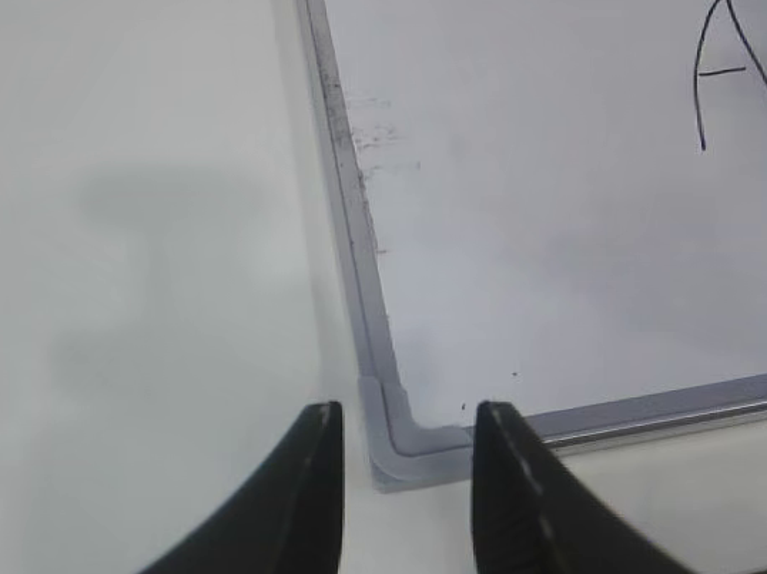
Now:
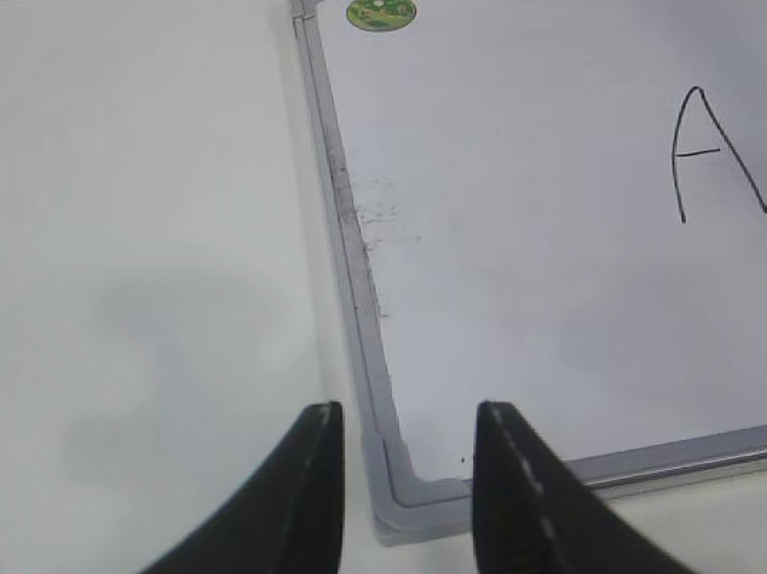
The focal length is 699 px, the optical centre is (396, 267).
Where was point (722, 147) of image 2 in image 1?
[748, 65]
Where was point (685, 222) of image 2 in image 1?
[704, 150]
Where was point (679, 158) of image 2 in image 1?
[701, 78]
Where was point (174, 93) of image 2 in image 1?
out of view
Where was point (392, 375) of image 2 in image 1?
[390, 316]
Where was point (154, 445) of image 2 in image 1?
[141, 387]
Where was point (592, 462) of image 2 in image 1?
[596, 409]
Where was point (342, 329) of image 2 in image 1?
[337, 265]
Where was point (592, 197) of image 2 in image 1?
[606, 120]
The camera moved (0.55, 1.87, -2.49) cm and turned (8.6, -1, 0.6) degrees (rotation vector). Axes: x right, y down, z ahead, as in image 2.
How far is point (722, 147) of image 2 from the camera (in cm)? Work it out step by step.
Same point in image 1: (748, 65)
Lens distortion: small
Without the rotation = (748, 65) rotated by (-8.6, 1, -0.6) degrees = (750, 170)
Disparity in x = 750 - 722 = 28 px
Pixels from centre = 750 - 396 = 354 px
Depth = (focal length * move right - pixels from centre * move ahead) / disparity = (699 * 0.55 - 354 * (-2.49)) / 28 = (384.45 - (-881.46)) / 28 = 1265.91 / 28 = 45.2 cm
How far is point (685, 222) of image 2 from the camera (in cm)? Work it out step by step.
Same point in image 1: (704, 150)
Lens distortion: small
Without the rotation = (704, 150) rotated by (-8.6, 1, -0.6) degrees = (714, 252)
Disparity in y = 252 - 222 = 30 px
Pixels from centre = 252 - 267 = -15 px
Depth = (focal length * move down - pixels from centre * move ahead) / disparity = (699 * 1.87 - (-15) * (-2.49)) / 30 = (1307.13 - 37.35) / 30 = 1269.78 / 30 = 42.3 cm
